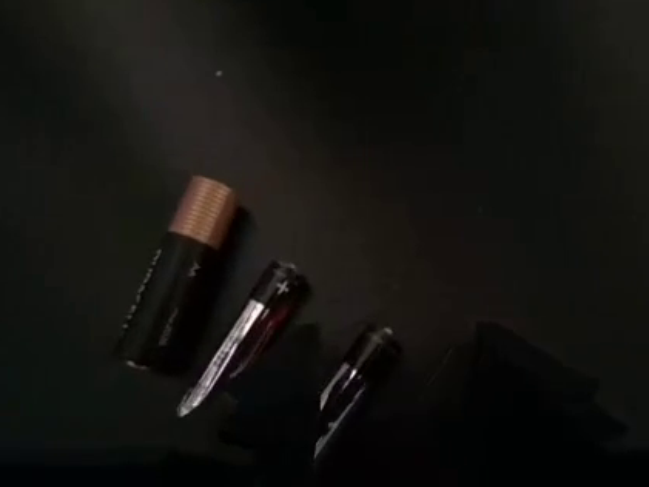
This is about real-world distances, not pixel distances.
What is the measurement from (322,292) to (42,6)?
0.14 m

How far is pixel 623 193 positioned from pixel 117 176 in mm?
144

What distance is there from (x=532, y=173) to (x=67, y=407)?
0.14 m

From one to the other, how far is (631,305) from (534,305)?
24mm

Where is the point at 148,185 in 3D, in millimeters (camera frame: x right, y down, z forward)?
(-51, -17, 150)

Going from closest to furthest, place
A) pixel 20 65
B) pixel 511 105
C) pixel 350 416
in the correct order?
pixel 350 416, pixel 511 105, pixel 20 65

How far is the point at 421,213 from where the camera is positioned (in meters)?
0.14

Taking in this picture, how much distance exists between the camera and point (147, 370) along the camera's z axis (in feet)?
0.44

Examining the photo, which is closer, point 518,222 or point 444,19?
point 518,222

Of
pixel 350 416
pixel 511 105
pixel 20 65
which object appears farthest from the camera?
pixel 20 65

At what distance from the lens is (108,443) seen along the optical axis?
12.9 cm

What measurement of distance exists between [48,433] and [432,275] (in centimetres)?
10.8

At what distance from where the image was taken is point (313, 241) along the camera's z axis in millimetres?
139

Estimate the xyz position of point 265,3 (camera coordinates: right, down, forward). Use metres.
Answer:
(-0.019, -0.078, 0.165)

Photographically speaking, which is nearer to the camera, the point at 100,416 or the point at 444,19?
the point at 100,416

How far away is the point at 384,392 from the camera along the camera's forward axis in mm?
125

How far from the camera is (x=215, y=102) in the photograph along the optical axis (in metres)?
0.16

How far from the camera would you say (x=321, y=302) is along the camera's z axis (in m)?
0.13

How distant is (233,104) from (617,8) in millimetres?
120

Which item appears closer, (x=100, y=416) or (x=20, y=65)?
(x=100, y=416)

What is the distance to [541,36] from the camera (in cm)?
15.0

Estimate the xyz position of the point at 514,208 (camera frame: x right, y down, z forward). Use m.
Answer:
(0.052, -0.009, 0.135)

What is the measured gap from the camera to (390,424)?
12.2cm
